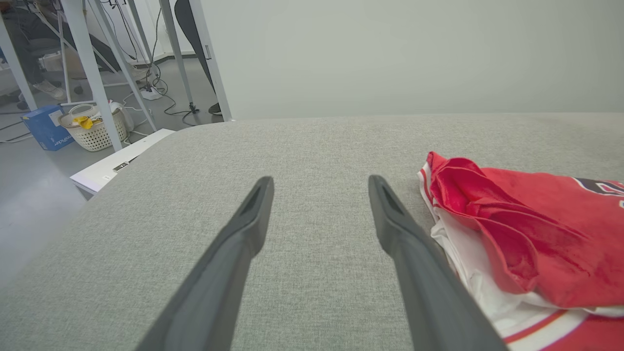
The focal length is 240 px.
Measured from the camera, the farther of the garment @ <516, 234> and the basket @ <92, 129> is the basket.
